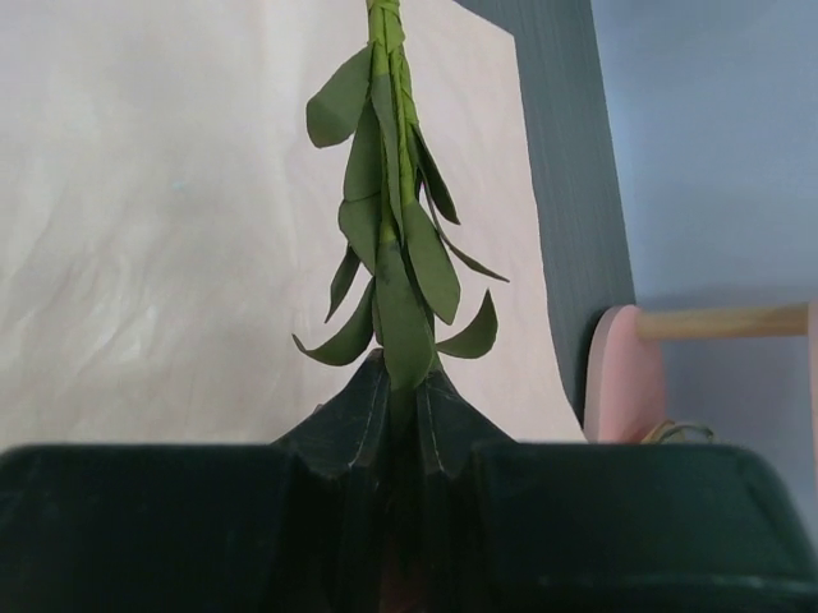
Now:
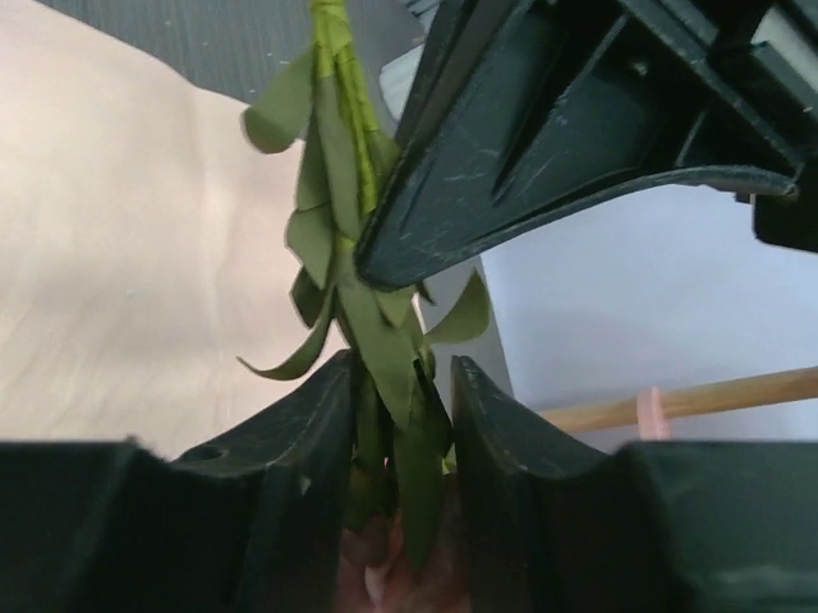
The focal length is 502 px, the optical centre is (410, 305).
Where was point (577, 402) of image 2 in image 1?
[706, 297]
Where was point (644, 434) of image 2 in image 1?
[811, 356]
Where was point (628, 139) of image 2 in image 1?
out of view
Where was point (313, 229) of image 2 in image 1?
moved
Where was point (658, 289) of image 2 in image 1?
out of view
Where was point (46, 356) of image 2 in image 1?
[84, 270]
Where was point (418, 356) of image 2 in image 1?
moved
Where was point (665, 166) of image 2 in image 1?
moved
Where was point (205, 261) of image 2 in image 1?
[270, 137]
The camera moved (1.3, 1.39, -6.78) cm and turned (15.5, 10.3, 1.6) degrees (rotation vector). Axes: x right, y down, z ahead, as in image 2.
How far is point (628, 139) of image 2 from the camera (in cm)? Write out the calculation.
In image 1: out of view, so can't triangulate
Estimated depth ≈ 12.7 cm
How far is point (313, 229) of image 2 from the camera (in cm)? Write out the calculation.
In image 1: it moved, so can't triangulate
Estimated depth ≈ 12.5 cm
